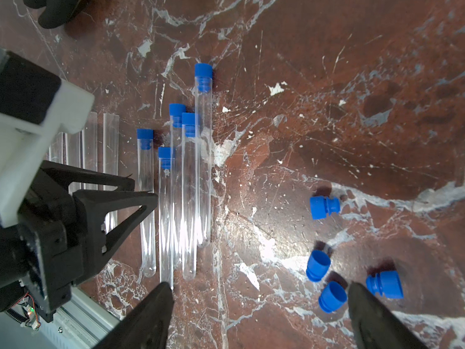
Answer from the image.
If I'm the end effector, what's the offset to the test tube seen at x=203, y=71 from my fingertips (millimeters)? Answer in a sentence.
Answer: Head 49 mm to the left, 78 mm up and 136 mm forward.
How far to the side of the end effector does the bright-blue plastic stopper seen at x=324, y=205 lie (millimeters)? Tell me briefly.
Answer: 47 mm to the right.
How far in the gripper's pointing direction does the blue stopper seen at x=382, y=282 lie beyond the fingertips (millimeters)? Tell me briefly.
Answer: 33 mm along the approach axis.
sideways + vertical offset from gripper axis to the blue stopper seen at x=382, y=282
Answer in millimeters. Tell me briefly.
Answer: Go 83 mm to the right and 38 mm down.
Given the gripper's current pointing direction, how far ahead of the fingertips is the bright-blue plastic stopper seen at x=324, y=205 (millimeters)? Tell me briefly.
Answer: Something like 64 mm.
